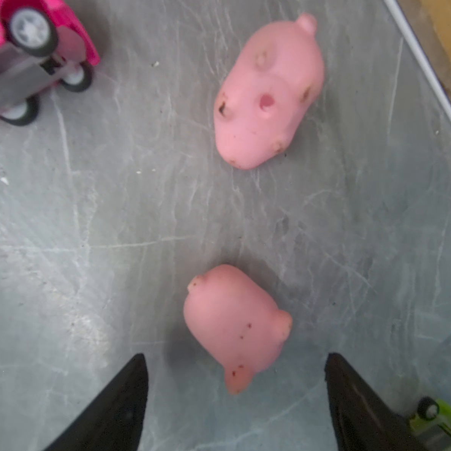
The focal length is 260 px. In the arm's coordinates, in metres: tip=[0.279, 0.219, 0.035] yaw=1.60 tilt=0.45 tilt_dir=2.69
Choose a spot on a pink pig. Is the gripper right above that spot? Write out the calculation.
Pink pig: at (236, 323)
Spot straight below the gripper: (233, 366)
Error right in the picture ≈ 0.000 m
Error up in the picture ≈ 0.016 m
Picture right, in the arm's axes = (cos(yaw), sin(yaw)) = (cos(1.60), sin(1.60)) = (-0.029, 1.000)
Picture up, in the arm's axes = (-sin(yaw), cos(yaw)) = (-1.000, -0.029)
Move = error right × picture right + error up × picture up = 0.000 × (-0.029, 1.000) + 0.016 × (-1.000, -0.029) = (-0.016, 0.000) m
New position = tip + move = (0.279, 0.219) + (-0.016, 0.000) = (0.263, 0.219) m
Length of the move = √((-0.016)² + 0.000²) = 0.016 m
Lined up (within 0.02 m)? 0.016 < 0.02, so yes
